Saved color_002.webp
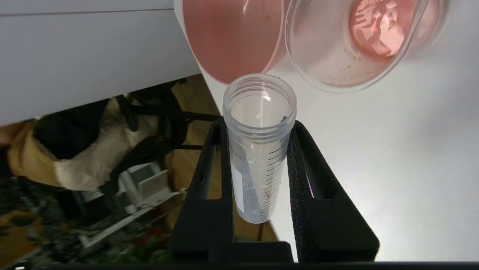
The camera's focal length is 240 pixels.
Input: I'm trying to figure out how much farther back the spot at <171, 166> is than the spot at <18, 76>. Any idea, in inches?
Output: Estimated 87.4 inches.
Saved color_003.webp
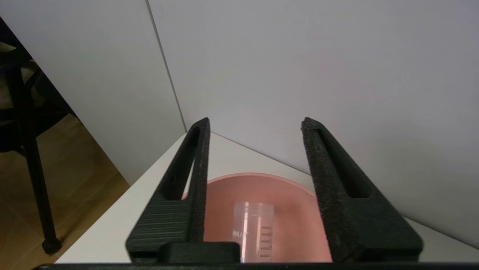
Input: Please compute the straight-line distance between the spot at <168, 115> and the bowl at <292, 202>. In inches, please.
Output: About 9.2 inches, straight-line.
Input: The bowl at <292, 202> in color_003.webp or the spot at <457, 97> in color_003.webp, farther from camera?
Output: The bowl at <292, 202> in color_003.webp is further away.
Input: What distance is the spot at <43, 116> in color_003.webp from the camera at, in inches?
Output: I'd estimate 32.1 inches.
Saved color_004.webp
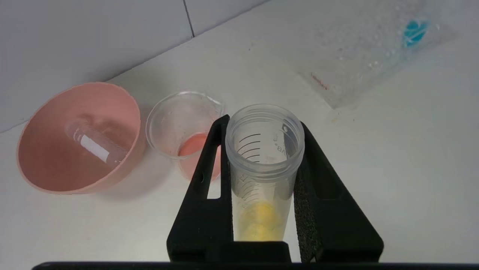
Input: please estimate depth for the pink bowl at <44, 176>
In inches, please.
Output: Somewhere near 11.4 inches.
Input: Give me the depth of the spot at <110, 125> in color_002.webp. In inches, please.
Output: About 41.2 inches.
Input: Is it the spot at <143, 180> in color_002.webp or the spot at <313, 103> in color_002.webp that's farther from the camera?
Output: The spot at <143, 180> in color_002.webp.
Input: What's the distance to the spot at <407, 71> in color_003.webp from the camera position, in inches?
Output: That's 6.1 inches.
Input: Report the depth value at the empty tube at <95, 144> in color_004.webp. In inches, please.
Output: Around 12.2 inches.
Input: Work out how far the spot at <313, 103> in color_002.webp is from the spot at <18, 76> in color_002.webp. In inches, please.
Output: 19.5 inches or so.
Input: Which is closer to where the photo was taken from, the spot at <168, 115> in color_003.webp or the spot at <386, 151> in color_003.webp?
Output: The spot at <386, 151> in color_003.webp.
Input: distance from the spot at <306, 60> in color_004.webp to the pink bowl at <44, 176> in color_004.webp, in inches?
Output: Best guess: 16.3 inches.
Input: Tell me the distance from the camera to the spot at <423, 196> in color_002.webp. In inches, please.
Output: I'd estimate 9.8 inches.
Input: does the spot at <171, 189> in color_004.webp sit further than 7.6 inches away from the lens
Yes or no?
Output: Yes
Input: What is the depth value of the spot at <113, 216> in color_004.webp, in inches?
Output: The camera is 12.9 inches from the spot at <113, 216> in color_004.webp.
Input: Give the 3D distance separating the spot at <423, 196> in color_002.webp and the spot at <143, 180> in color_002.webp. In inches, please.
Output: About 109.5 inches, straight-line.
